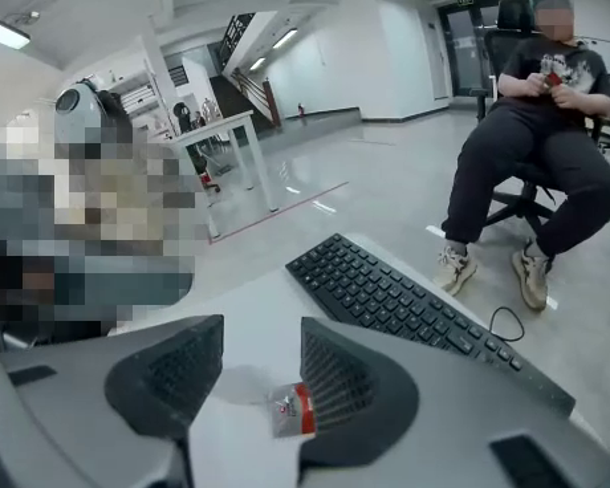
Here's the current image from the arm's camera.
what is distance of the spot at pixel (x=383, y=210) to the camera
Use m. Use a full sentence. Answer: The distance between the lens and the spot at pixel (x=383, y=210) is 1.26 meters.
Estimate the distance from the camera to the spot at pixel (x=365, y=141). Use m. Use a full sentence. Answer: The spot at pixel (x=365, y=141) is at a depth of 2.70 meters.
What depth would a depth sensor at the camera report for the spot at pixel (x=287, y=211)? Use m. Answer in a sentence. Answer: The camera's distance to the spot at pixel (x=287, y=211) comes out to 1.48 meters.
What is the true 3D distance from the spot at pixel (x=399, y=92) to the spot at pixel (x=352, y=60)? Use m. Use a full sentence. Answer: The estimated distance from the spot at pixel (x=352, y=60) to the spot at pixel (x=399, y=92) is 1.23 meters.
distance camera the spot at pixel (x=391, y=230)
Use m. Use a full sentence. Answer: The z-distance from the camera to the spot at pixel (x=391, y=230) is 1.10 meters.
